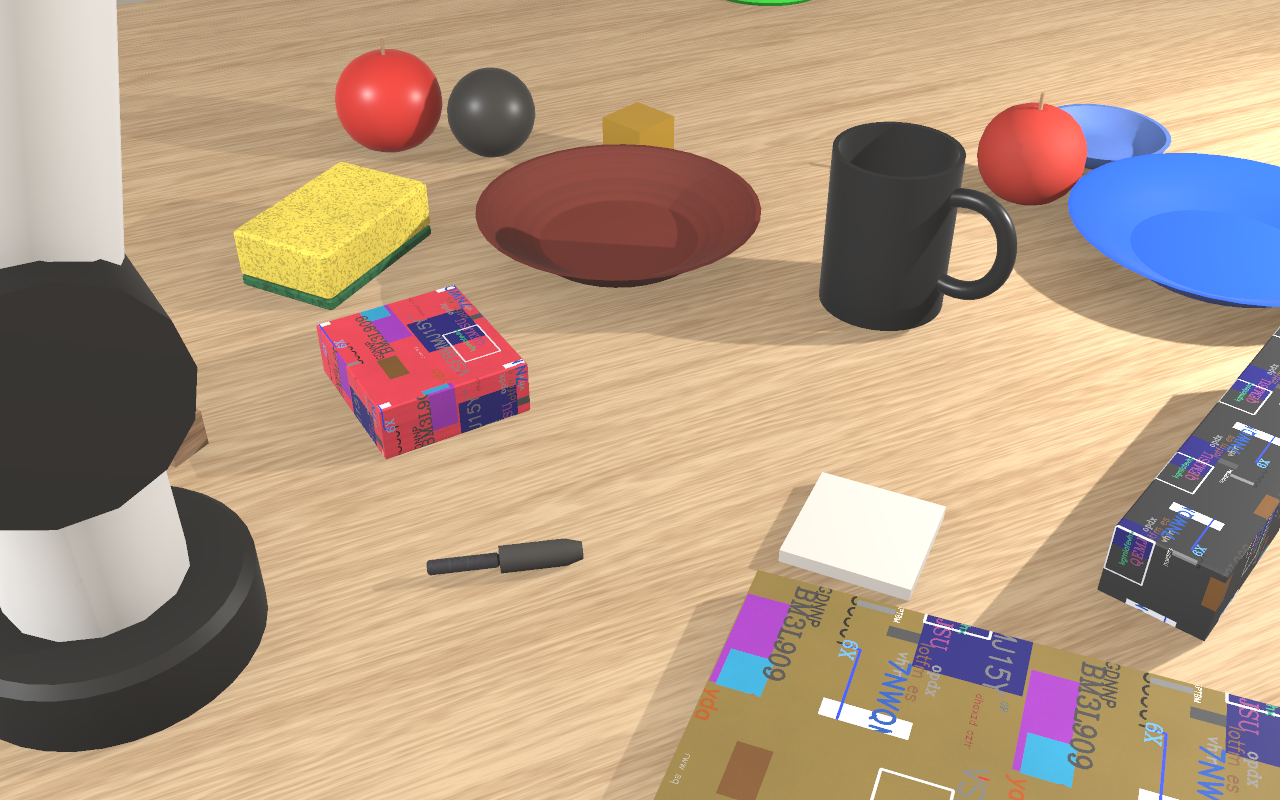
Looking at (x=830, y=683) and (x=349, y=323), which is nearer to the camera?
(x=830, y=683)

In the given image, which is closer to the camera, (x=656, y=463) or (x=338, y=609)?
(x=338, y=609)

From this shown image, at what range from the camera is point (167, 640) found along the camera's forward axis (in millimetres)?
473

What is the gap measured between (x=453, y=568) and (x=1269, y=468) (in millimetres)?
341

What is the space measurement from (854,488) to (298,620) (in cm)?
24.4

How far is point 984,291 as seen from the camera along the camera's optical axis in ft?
2.222

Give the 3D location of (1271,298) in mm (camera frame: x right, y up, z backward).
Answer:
(343, 55, -715)

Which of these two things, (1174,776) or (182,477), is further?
(182,477)

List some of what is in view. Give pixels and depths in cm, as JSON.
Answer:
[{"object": "box", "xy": [423, 370], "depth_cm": 61.9}, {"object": "sponge", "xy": [333, 234], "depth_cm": 71.2}]

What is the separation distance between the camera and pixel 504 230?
0.754 meters

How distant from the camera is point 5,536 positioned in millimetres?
445

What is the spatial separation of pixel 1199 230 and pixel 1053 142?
0.102 metres

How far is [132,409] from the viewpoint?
0.419 m

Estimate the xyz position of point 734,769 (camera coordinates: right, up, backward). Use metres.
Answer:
(0.033, -0.128, -0.456)

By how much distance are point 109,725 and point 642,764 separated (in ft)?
0.622

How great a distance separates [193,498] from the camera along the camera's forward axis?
0.536 metres

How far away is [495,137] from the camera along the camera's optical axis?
834 millimetres

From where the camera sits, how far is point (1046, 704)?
1.572 ft
